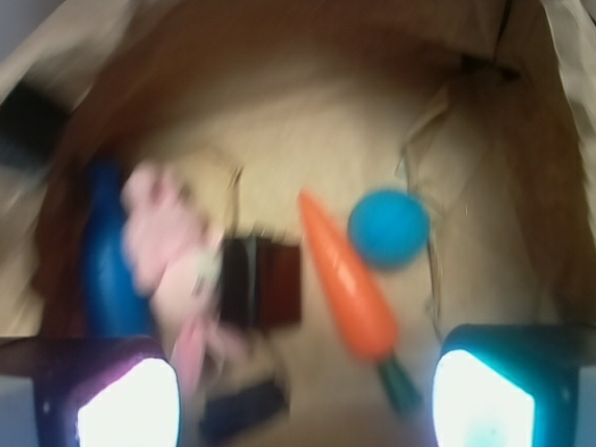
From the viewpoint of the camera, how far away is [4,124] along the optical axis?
0.368 feet

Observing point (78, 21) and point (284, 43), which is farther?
point (284, 43)

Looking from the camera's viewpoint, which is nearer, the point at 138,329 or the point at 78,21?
the point at 78,21

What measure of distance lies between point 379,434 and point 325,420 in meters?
0.03

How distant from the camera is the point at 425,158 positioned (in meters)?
0.20

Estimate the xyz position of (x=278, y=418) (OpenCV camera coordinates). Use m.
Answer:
(-0.011, 0.114, 0.192)

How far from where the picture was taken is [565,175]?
0.17 meters

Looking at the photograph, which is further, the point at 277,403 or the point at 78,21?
the point at 277,403

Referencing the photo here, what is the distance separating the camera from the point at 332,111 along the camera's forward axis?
20.4 cm

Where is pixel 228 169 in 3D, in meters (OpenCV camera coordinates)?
(-0.042, -0.032, 0.206)

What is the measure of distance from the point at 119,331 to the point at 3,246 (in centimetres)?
7.4

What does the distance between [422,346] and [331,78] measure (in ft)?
0.54

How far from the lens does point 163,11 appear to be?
0.13 m

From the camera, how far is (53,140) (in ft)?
0.40

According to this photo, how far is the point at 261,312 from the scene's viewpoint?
15.9 cm

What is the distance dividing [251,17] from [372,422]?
0.23 m

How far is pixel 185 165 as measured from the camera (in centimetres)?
20.6

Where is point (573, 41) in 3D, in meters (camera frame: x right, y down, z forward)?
(0.077, -0.051, 0.089)

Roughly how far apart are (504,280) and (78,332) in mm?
232

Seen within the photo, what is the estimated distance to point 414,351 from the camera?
19.1 cm

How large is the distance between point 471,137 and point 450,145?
0.041 ft
